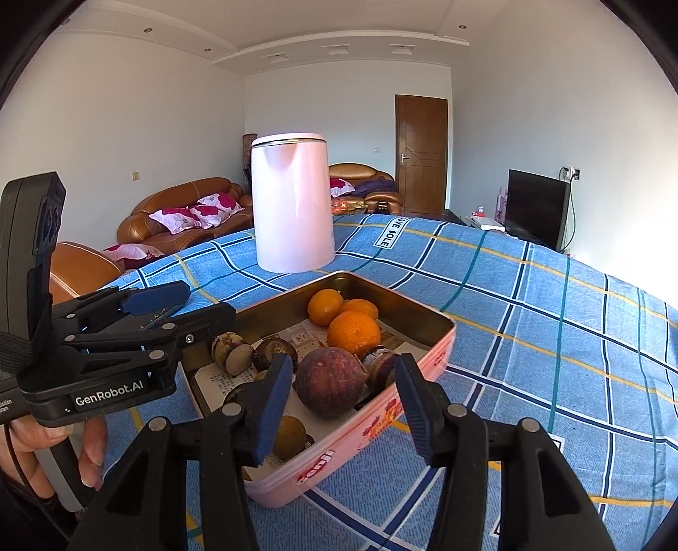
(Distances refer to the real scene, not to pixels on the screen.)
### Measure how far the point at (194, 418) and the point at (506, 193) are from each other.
8.3 feet

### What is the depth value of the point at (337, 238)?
1.7 feet

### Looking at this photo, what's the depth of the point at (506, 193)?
6.2 feet

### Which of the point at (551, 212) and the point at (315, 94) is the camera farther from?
the point at (315, 94)

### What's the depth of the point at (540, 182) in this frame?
4.0 feet

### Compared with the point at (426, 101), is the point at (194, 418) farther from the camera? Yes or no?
no

